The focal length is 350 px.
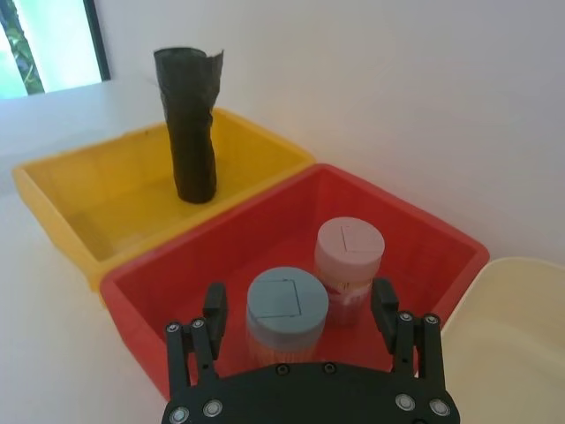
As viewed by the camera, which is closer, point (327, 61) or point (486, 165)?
point (486, 165)

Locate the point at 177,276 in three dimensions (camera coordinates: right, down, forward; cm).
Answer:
(-8.6, 5.2, 27.7)

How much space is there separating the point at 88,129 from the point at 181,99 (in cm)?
32.1

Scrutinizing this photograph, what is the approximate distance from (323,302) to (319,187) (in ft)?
0.594

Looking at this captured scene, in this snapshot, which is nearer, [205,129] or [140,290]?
[140,290]

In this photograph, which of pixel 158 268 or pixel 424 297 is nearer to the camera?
pixel 158 268

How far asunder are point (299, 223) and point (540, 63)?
247mm

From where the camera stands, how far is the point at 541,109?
0.264 m

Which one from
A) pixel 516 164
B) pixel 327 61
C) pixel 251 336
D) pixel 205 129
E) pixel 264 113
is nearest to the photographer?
pixel 251 336

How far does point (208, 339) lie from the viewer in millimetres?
142

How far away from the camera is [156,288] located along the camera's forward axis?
26.5cm

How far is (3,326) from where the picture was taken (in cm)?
27.4

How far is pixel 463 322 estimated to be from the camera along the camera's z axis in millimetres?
290

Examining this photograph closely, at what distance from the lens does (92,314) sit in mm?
282

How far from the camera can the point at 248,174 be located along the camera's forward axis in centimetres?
45.5

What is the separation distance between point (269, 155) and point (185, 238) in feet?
0.601

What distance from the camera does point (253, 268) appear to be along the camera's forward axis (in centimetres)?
33.8

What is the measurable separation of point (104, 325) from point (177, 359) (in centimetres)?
18.2

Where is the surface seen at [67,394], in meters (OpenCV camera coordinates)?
(-0.150, 0.127, 0.238)

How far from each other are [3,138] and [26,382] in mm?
420

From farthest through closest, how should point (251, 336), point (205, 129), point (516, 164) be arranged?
point (205, 129) → point (516, 164) → point (251, 336)

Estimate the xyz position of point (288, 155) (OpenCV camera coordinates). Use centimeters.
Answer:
(0.5, -6.6, 40.0)

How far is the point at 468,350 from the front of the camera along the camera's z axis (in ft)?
0.922
